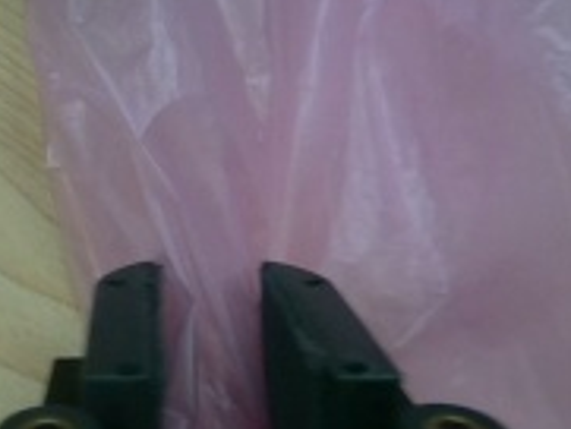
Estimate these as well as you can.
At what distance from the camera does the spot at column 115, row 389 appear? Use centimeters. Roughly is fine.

7 cm

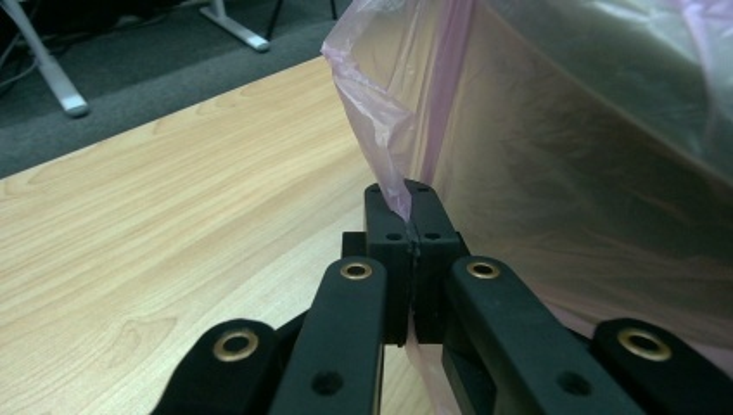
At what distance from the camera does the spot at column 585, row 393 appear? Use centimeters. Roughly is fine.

5 cm

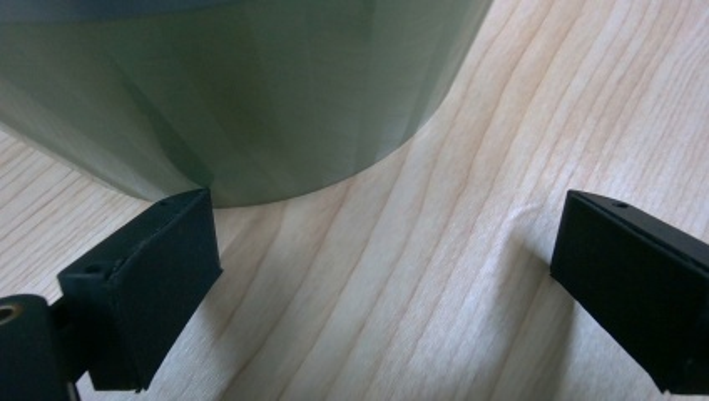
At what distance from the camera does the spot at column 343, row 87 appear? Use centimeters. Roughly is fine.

7 cm

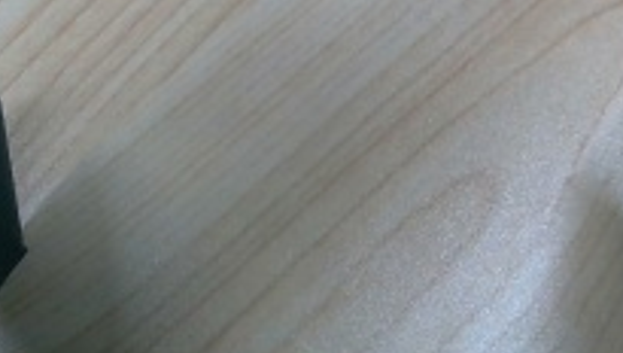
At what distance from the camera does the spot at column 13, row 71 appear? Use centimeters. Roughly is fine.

10 cm

